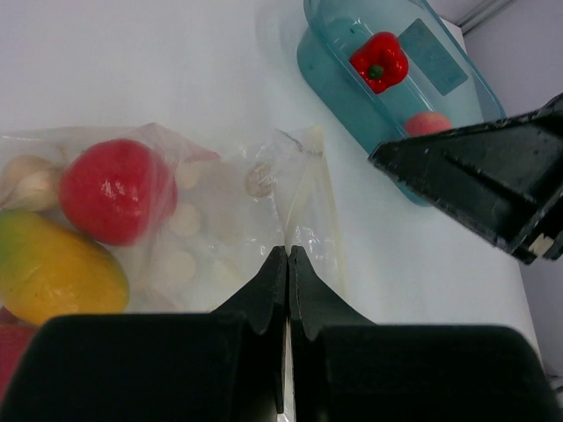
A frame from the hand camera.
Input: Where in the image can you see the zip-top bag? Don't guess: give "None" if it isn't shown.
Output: (220,220)
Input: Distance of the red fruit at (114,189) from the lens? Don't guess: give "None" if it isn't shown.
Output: Its depth is about 248 mm.
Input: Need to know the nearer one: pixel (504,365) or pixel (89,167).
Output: I'd say pixel (504,365).
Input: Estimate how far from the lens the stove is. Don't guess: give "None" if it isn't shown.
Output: None
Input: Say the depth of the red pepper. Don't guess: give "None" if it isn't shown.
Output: I'd estimate 456 mm.
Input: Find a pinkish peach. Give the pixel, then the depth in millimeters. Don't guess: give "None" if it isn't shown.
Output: (427,123), 464 mm
